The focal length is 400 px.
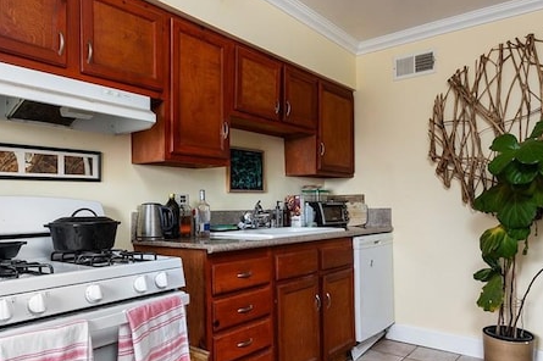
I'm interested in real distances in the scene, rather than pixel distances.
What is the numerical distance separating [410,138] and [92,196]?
97.8 inches

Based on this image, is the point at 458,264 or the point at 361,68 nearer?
the point at 458,264

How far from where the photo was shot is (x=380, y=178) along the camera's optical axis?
138 inches

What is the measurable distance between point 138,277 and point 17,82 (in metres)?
0.82

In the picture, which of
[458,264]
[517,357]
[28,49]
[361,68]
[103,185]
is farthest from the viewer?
[361,68]

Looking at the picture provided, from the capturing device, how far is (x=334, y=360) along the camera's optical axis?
2.75m

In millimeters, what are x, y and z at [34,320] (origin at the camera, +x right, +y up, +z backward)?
(-701, -414, -1173)

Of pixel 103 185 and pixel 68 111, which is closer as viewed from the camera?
pixel 68 111

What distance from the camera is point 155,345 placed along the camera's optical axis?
146cm

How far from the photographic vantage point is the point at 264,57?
269 cm

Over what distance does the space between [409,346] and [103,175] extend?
2.64m

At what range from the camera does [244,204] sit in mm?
2961

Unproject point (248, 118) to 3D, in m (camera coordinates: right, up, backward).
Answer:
(-0.15, 0.39, -2.57)

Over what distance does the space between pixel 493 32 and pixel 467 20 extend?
21cm

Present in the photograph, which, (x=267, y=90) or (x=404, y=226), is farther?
(x=404, y=226)

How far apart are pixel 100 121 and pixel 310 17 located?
1793 millimetres

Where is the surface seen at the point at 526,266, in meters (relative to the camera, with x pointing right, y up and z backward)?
(1.78, -0.60, -2.80)

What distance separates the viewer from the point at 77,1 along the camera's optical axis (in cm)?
174

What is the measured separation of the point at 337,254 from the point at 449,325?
1.18m

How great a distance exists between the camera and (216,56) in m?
2.34

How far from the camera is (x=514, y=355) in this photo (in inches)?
99.6

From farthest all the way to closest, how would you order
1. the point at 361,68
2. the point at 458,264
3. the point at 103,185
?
the point at 361,68 > the point at 458,264 > the point at 103,185

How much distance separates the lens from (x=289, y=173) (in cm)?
334
